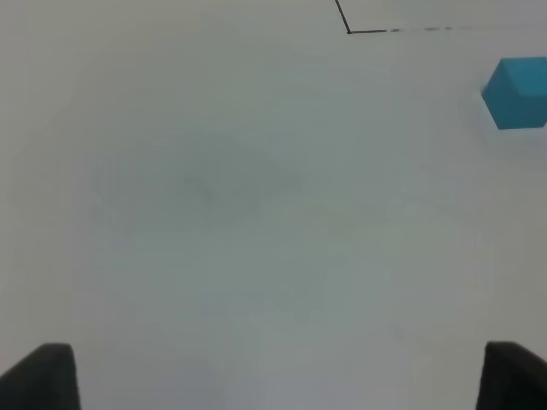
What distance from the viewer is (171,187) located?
0.41 meters

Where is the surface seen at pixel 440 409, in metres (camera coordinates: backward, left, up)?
(-0.337, -0.093, -0.114)

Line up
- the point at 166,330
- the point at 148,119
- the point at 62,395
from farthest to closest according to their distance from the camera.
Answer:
the point at 148,119 > the point at 166,330 > the point at 62,395

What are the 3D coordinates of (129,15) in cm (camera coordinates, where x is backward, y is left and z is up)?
(-51.9, 12.2, 16.1)

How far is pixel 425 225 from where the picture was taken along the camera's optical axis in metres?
0.41

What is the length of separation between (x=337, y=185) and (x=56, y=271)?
0.641 ft

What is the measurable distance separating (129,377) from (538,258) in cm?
27.3

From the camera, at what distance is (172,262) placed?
14.82 inches

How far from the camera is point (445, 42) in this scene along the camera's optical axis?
540mm

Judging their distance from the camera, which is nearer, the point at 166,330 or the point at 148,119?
the point at 166,330

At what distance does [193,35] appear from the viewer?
1.682ft

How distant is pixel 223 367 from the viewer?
0.34 metres

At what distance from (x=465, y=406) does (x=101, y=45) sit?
0.38 metres

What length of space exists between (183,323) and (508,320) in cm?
19.9

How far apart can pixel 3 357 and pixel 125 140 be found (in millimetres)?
172

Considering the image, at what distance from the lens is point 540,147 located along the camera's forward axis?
47.3 cm

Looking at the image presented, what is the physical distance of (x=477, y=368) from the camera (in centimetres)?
35.5

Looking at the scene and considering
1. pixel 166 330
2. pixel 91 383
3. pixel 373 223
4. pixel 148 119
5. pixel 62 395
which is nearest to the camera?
pixel 62 395

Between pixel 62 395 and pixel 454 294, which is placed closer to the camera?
pixel 62 395

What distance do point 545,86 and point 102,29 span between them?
35.0 centimetres

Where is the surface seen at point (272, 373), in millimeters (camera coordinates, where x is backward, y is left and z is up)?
(-340, 1, -95)

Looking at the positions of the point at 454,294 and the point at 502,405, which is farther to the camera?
the point at 454,294

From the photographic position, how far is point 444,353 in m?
0.36
